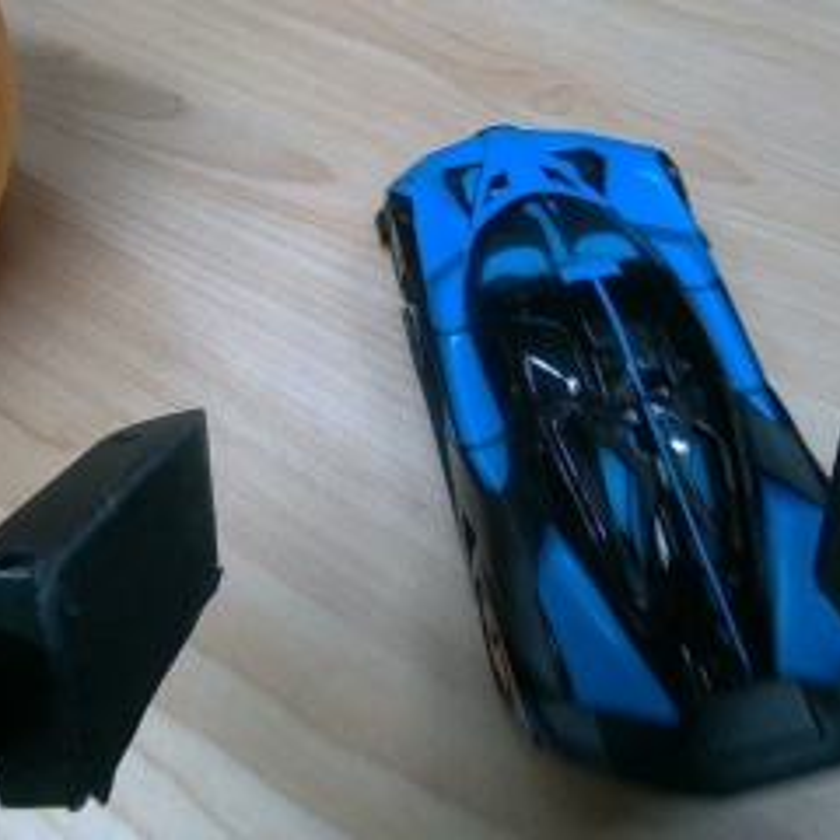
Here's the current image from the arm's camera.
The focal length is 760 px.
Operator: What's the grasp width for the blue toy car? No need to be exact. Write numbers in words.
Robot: Six centimetres
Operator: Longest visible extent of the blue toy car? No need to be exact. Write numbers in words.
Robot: Fourteen centimetres
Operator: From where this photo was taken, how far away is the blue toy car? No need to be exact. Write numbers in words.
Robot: Twelve centimetres
